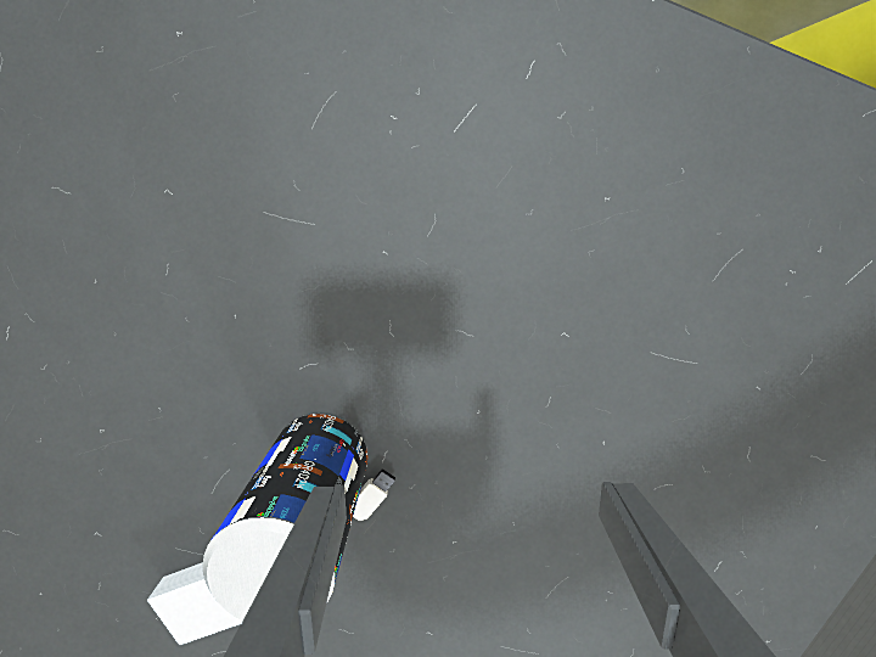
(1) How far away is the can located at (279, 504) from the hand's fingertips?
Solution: 16.1 cm
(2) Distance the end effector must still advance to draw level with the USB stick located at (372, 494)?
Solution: 20.4 cm
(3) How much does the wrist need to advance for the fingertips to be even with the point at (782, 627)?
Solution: 20.0 cm
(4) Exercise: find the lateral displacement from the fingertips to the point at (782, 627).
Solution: right by 26.8 cm
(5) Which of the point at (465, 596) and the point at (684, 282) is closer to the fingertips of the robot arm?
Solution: the point at (684, 282)
